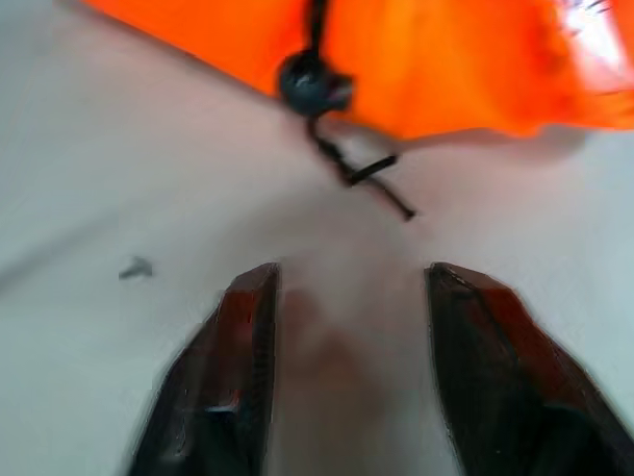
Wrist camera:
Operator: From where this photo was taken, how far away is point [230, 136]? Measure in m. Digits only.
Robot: 0.130
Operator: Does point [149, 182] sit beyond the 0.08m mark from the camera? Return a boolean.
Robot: true
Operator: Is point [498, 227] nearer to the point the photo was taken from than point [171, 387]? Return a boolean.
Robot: false
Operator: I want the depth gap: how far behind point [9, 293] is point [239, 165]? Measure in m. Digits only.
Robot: 0.024
